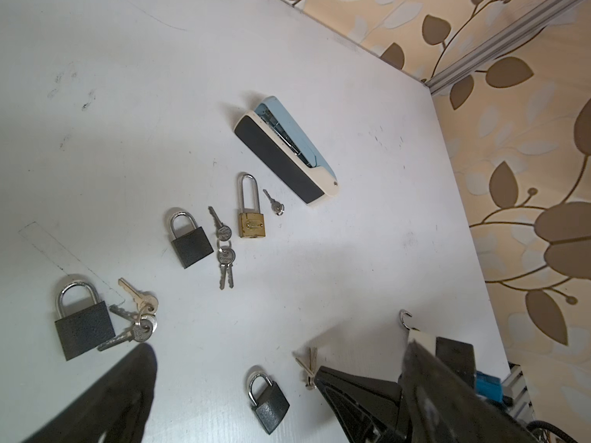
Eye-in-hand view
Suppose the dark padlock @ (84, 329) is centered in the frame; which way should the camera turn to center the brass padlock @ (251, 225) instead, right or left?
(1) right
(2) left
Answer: 1
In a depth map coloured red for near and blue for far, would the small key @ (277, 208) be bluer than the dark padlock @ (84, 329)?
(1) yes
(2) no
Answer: 1
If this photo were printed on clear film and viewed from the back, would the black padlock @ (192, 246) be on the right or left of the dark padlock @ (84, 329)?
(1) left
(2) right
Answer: 1
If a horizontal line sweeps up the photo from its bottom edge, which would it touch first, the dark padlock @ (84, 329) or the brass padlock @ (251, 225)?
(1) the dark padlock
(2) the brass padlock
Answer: 1
